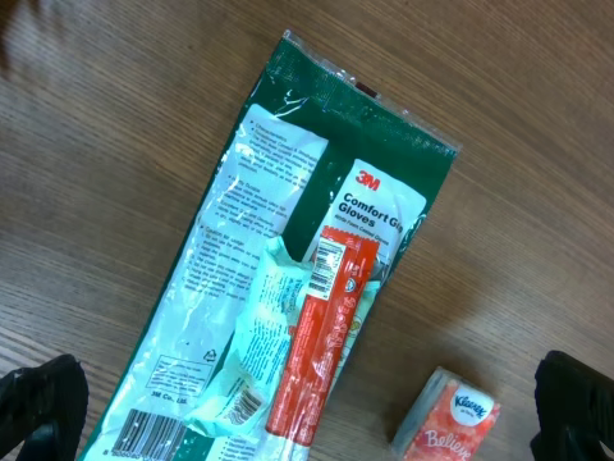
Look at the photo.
Horizontal move in the image needed to bring the red-and-white Kleenex tissue pack seen at (452, 416) to the red stick pack seen at (347, 251): left.
best vertical move in the frame to get closer to the red-and-white Kleenex tissue pack seen at (452, 416): down
